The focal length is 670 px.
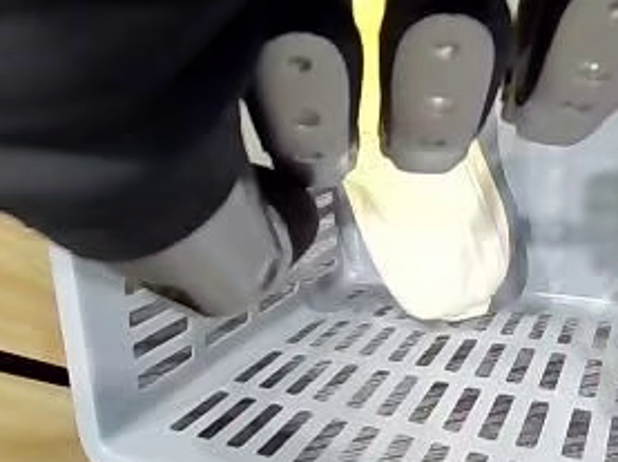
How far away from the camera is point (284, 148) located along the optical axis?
106mm

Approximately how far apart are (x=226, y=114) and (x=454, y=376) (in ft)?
0.82

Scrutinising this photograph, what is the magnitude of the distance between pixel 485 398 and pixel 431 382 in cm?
2.4

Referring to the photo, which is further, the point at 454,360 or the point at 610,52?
the point at 454,360

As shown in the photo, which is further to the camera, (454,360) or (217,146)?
(454,360)

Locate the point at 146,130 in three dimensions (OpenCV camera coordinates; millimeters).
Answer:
(-16, -10, 66)

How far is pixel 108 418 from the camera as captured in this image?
26.8 centimetres

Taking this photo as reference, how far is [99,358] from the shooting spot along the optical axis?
0.26m

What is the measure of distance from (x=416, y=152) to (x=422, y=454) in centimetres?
18.1

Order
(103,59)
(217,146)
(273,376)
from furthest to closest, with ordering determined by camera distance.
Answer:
1. (273,376)
2. (217,146)
3. (103,59)

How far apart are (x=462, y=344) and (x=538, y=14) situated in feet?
0.84

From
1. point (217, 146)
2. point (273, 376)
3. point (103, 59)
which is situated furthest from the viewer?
point (273, 376)

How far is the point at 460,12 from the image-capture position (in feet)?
0.27

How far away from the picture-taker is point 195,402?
0.965 ft

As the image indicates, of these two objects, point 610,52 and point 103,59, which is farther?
point 610,52

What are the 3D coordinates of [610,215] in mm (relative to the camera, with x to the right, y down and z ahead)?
(149, -8, 334)

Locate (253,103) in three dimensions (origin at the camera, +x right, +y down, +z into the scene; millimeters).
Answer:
(-8, -19, 98)

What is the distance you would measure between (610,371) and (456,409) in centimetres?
7.2

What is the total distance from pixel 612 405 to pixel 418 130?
21.9 cm

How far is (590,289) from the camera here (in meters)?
0.35

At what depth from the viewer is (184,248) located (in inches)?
3.53

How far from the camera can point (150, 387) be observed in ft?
0.93

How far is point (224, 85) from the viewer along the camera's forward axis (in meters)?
0.07
